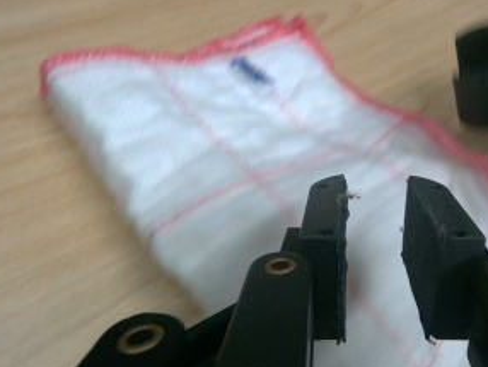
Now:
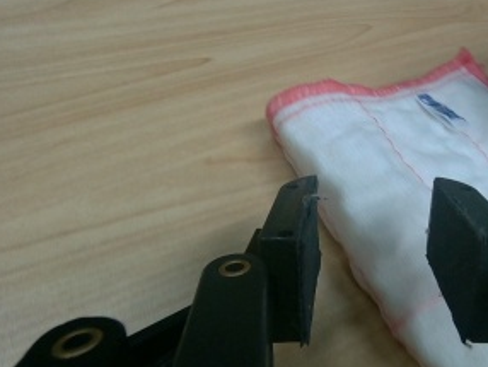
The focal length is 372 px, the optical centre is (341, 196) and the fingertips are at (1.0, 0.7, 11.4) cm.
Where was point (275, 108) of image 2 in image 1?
[52, 70]
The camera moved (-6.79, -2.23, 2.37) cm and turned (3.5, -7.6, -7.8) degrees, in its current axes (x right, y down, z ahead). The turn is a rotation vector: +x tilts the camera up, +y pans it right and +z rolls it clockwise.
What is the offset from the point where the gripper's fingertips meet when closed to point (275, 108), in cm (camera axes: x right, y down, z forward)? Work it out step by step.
Same point in image 1: (52, 70)
Lens distortion: small
Without the rotation = (52, 70) rotated by (-3.5, 7.6, 7.8) degrees = (144, 73)
Disparity in x = 144 − 275 = -131 px
Pixels from centre = 144 − 341 = -197 px
Depth = (focal length × move right − pixels from centre × move ahead) ÷ disparity = (372 × (-6.79) − (-197) × 2.37) ÷ (-131) = (-2525.88 − (-466.89)) ÷ (-131) = -2058.99 ÷ (-131) = 15.7 cm
Right of the camera = (x − centre x) × depth ÷ focal length = (275 − 341) × 15.7 ÷ 372 = -2.8 cm
Down from the camera = (y − centre y) × depth ÷ focal length = (108 − 196) × 15.7 ÷ 372 = -3.7 cm
From the fingertips = (right, down, depth) − fingertips = (-2.8, -3.7, 15.7) − (1.0, 0.7, 11.4) = (-3.8, -4.4, 4.3) cm
Between the fingers? no
